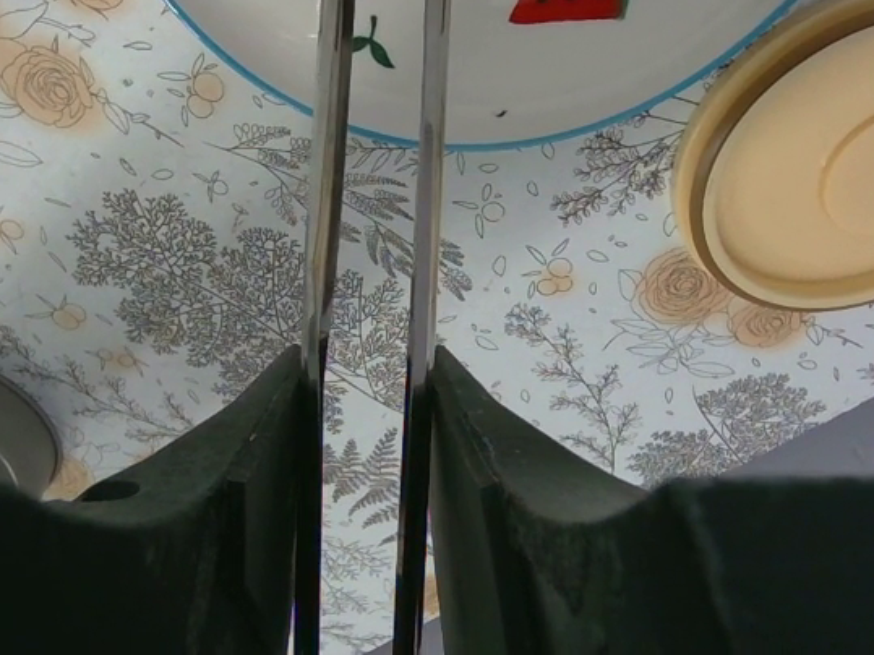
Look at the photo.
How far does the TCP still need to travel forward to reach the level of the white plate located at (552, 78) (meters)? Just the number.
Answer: 0.098
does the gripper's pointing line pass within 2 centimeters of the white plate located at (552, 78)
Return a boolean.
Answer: false
